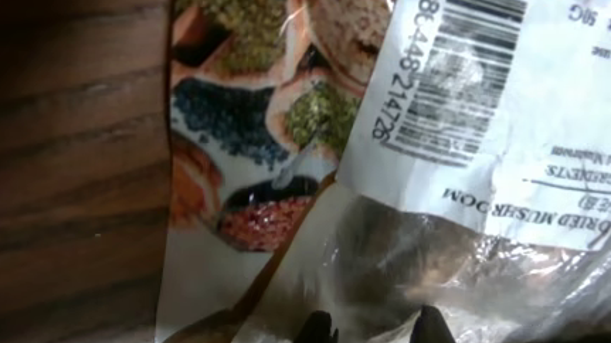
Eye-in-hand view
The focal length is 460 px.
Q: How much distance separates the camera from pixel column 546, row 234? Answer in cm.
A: 7.6 cm
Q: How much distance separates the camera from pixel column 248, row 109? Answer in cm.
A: 6.5 cm
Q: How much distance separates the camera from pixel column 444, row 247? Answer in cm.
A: 8.2 cm
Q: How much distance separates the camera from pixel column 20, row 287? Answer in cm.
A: 6.6 cm
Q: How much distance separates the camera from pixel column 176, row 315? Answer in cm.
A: 8.3 cm
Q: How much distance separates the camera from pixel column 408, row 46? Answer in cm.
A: 6.0 cm
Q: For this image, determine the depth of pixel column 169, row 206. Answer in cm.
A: 7.1 cm
